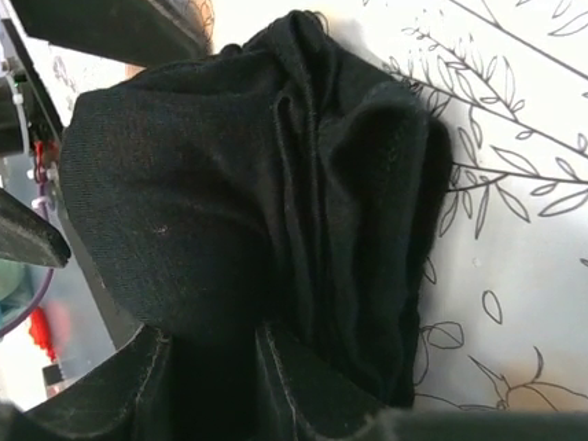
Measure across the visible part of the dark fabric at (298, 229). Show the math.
Actual size ~ 7.4 cm
Edge pixels: (116, 300), (448, 171)
Apparent size = sqrt((448 - 116)**2 + (300 - 171)**2) = 356 px
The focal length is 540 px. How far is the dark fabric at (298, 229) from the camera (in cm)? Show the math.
Depth = focal length * actual size / apparent size = 540 * 7.4 / 356 = 11.2 cm
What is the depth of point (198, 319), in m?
0.11
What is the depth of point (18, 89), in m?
0.41
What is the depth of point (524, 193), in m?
0.09
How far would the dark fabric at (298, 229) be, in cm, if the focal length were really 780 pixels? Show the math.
Depth = focal length * actual size / apparent size = 780 * 7.4 / 356 = 16.2 cm
